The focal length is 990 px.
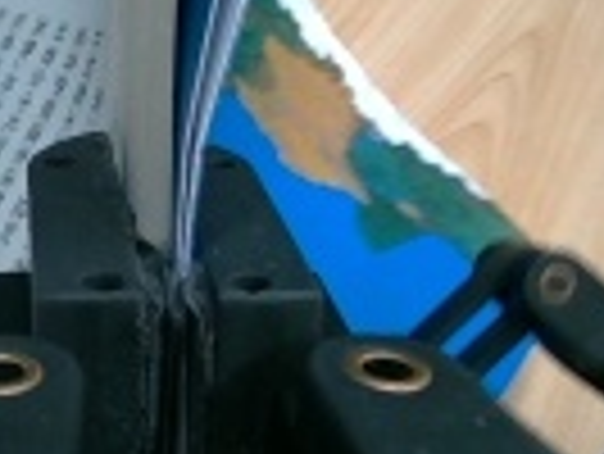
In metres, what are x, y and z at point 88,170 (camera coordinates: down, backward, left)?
(-0.006, -0.110, 0.024)

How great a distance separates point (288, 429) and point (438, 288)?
0.640 ft

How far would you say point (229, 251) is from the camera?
94mm

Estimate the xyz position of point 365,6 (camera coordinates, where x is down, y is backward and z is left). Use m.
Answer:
(-0.083, -0.390, -0.022)

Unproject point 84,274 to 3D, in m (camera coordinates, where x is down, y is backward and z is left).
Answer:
(0.004, -0.085, 0.019)

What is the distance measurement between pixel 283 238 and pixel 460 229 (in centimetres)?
20.5

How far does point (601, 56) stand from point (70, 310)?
420mm

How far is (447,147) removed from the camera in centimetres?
36.5

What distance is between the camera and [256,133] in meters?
0.278

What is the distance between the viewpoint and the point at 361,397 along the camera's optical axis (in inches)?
2.98

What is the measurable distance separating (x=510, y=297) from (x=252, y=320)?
7.6 cm

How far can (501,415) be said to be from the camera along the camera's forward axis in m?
0.075

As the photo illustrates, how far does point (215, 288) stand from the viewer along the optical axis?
3.42 inches

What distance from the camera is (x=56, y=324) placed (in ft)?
0.268

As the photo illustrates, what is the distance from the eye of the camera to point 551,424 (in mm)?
308

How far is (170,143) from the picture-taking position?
0.096 meters

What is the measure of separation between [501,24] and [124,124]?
354 mm
